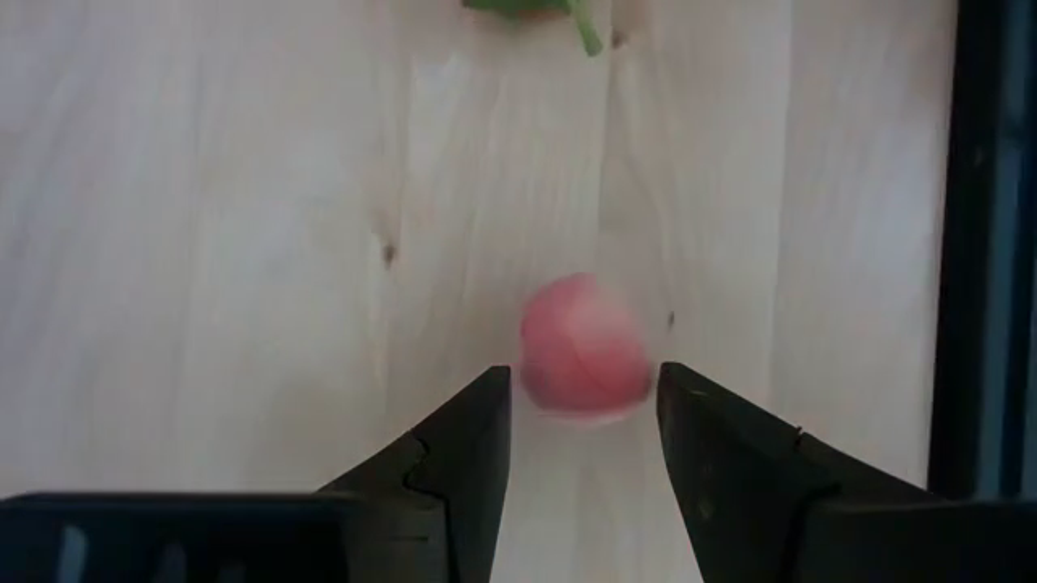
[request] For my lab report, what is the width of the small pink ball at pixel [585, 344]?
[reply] 0.027 m
